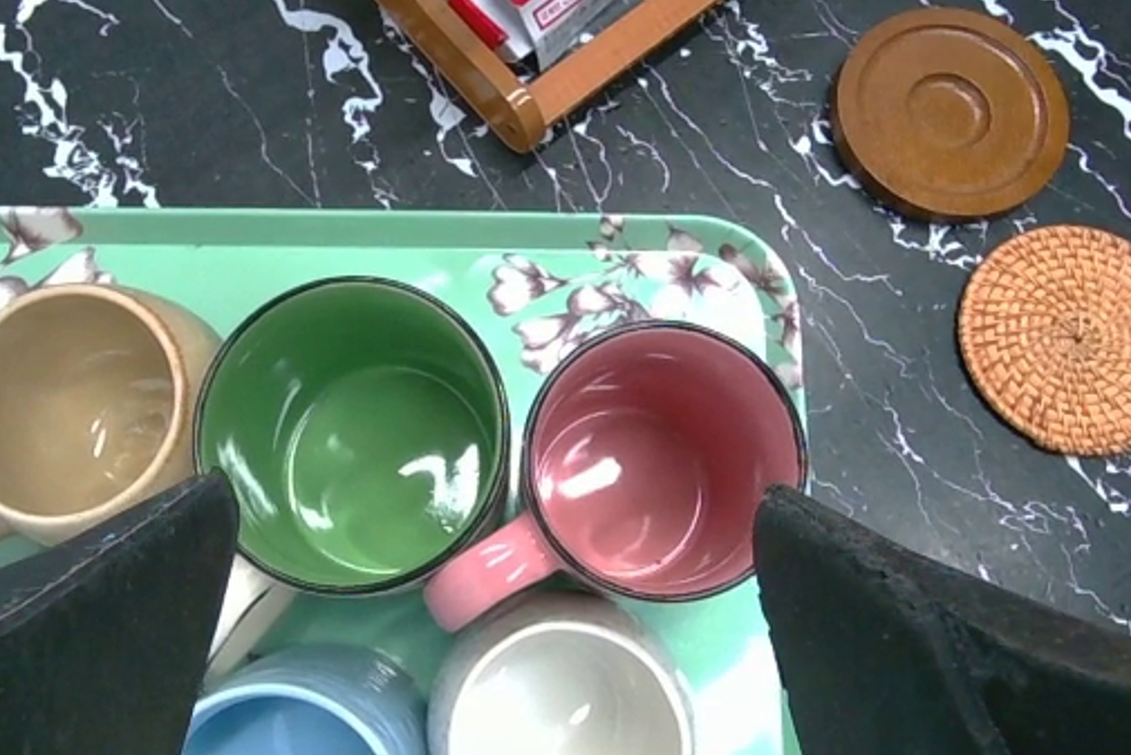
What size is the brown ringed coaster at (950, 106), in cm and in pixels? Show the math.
Physical span ≈ 11.3 cm
Opposite edges: (832, 115), (1069, 115)
Span in pixels = 1069 - 832 = 237 px
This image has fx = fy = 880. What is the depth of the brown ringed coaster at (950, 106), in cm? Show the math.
Depth = focal length * physical span / span in pixels = 880 * 11.3 / 237 = 42.0 cm
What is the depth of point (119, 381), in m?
0.372
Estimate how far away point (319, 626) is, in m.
0.369
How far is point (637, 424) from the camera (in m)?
0.370
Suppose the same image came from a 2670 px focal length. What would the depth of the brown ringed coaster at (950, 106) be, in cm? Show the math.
Depth = focal length * physical span / span in pixels = 2670 * 11.3 / 237 = 127.3 cm
